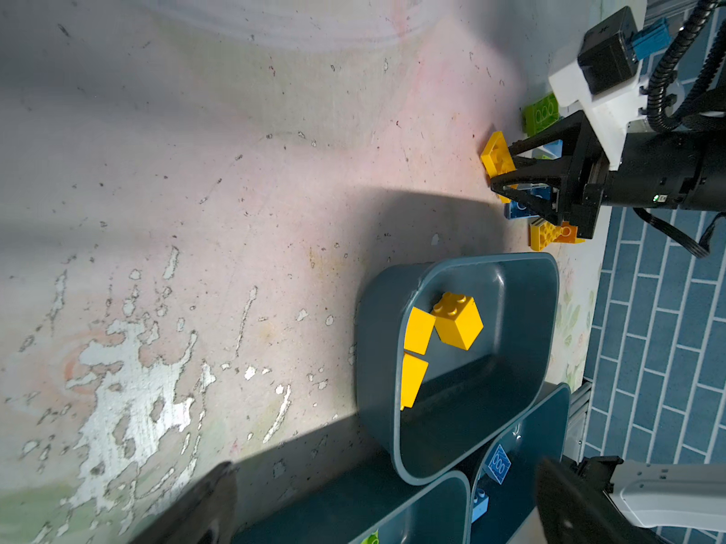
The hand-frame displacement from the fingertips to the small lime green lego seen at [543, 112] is 19 centimetres right, 11 centimetres up and 34 centimetres forward.
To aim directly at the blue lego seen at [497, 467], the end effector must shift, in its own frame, down.
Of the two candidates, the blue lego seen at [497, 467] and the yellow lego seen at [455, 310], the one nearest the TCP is the yellow lego.
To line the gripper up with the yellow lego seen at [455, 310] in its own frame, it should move 7 centimetres right and 5 centimetres down.
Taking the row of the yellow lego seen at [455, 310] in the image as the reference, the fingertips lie below it.
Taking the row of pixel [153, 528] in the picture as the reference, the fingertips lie above it.
